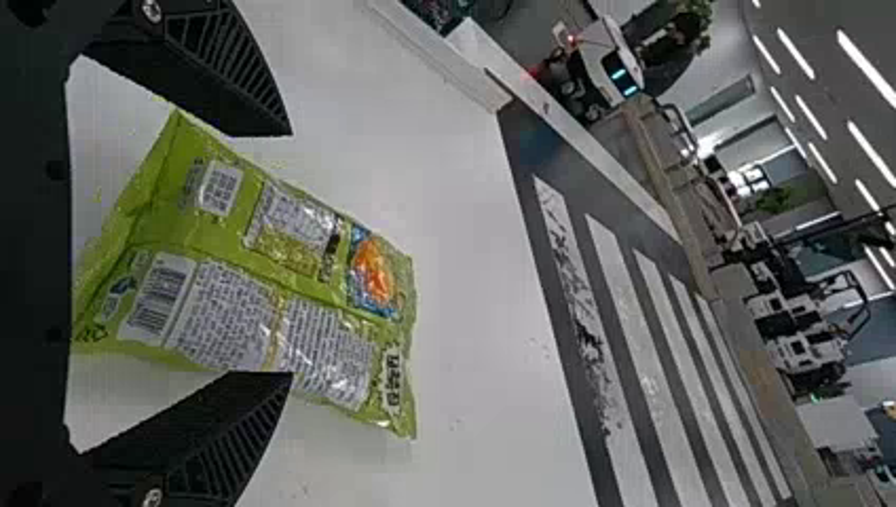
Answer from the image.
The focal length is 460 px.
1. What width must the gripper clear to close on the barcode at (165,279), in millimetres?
17 millimetres
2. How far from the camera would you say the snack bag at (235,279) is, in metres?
0.270 metres
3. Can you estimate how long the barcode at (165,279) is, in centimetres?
3.2 centimetres
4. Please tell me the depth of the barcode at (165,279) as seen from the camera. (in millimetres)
246 millimetres
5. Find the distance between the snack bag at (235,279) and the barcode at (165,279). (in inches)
1.4 inches
